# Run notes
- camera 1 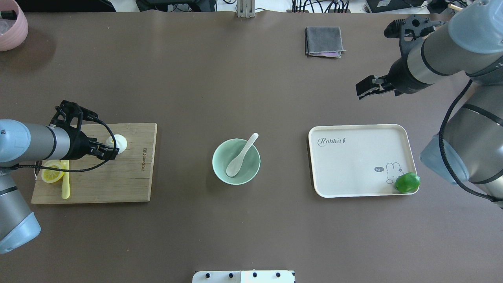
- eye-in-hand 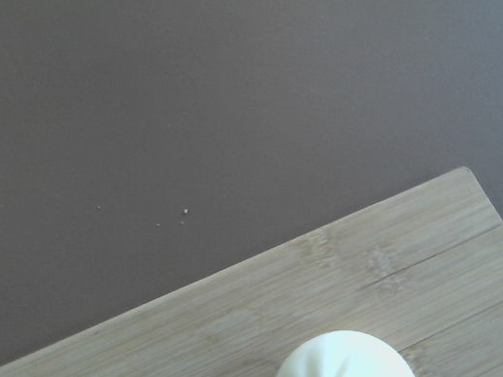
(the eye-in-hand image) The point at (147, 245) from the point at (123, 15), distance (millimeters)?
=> 146 mm
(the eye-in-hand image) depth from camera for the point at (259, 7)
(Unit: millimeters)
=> 280 mm
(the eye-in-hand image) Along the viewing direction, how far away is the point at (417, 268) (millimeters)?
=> 204 mm
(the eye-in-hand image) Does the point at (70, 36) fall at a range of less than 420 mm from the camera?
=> yes
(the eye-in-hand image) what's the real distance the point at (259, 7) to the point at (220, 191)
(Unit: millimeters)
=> 122 mm
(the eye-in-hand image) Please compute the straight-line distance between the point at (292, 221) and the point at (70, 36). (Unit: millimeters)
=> 175 mm
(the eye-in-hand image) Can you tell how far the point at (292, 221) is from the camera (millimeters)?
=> 229 mm
